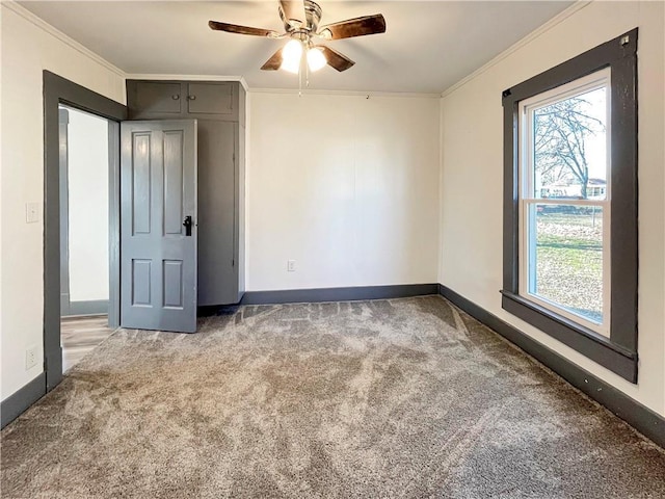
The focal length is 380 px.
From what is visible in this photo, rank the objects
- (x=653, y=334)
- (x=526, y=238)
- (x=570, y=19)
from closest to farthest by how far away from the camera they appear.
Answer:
(x=653, y=334)
(x=570, y=19)
(x=526, y=238)

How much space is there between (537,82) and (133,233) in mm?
3663

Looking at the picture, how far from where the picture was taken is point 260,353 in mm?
3062

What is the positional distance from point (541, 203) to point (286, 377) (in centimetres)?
234

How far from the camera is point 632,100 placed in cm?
203

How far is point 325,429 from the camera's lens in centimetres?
204

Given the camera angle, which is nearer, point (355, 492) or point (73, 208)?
point (355, 492)

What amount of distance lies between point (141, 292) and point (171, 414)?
1.77m

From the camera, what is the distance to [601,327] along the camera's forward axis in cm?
235

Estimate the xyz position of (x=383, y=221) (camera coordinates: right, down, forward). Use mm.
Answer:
(629, -337, 4621)

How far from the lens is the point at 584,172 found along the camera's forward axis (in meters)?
2.51

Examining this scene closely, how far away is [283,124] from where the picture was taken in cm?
434

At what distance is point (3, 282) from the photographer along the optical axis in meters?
2.16

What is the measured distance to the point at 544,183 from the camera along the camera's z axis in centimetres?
293

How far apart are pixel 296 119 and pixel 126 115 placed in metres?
1.74

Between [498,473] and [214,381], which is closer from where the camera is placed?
[498,473]

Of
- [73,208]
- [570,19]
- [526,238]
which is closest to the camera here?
[570,19]

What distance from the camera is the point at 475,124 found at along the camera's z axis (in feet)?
12.5

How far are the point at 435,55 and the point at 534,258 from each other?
6.24 ft

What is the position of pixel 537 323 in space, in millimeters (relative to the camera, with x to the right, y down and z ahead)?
(1561, 565, 2875)

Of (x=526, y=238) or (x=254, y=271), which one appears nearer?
(x=526, y=238)

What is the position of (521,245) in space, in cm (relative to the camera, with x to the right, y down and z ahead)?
(158, -3, 317)

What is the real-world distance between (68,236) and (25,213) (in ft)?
6.70
